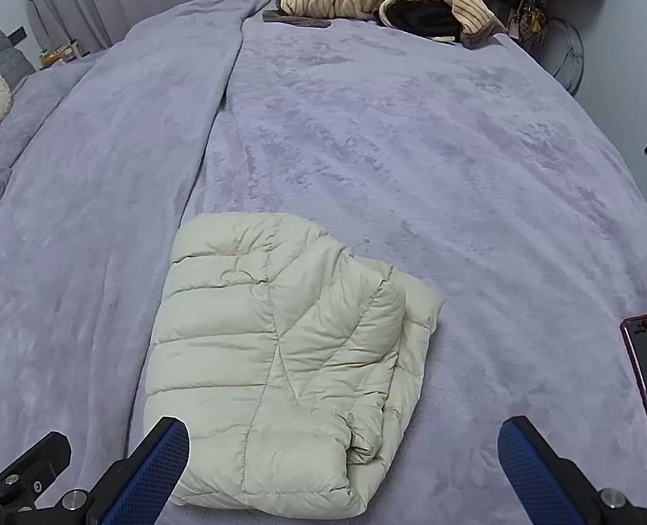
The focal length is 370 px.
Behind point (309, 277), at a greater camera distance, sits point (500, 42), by 411 mm.
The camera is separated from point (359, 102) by 607 mm.
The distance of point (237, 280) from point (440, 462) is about 256 mm.
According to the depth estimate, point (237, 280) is 336 mm from the camera.
